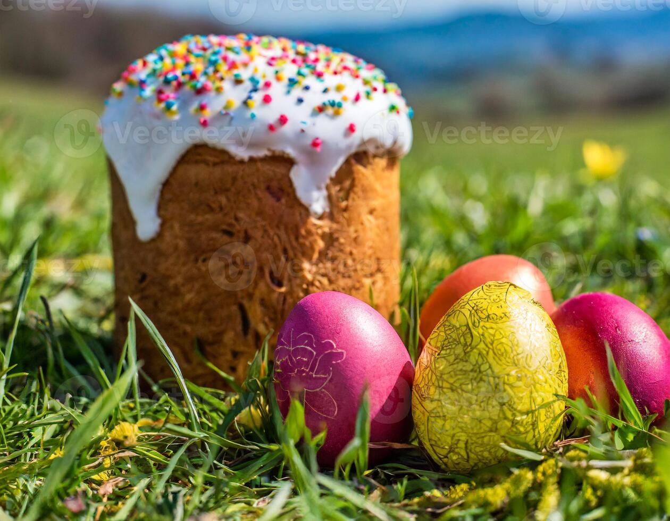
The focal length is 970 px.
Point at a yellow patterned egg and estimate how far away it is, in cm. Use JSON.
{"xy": [490, 379], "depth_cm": 27.3}
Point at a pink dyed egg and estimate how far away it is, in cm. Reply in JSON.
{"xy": [344, 371], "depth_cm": 28.3}
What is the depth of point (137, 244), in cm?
35.3
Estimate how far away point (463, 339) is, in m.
0.28
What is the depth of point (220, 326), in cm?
34.6
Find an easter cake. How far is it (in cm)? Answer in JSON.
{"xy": [249, 190], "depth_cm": 33.8}
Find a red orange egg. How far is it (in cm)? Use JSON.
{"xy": [479, 278], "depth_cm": 33.1}
